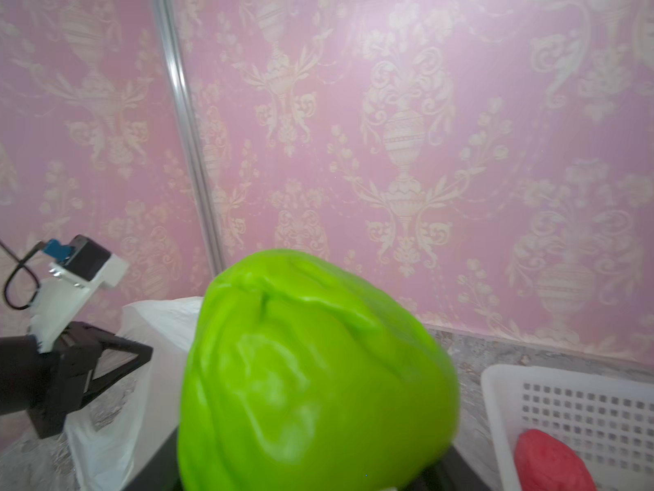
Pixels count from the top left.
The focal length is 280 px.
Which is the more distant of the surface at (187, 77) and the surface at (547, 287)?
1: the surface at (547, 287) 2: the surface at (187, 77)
2
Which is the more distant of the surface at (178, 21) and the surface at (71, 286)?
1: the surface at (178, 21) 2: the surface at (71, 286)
1
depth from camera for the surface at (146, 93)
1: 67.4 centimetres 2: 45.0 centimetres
1
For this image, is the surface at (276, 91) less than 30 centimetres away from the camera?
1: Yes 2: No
2
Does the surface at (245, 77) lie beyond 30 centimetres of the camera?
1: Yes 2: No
1
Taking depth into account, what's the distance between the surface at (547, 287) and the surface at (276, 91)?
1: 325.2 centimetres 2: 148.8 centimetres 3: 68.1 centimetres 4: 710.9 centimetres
3
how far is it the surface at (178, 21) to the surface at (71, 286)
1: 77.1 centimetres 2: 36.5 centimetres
1
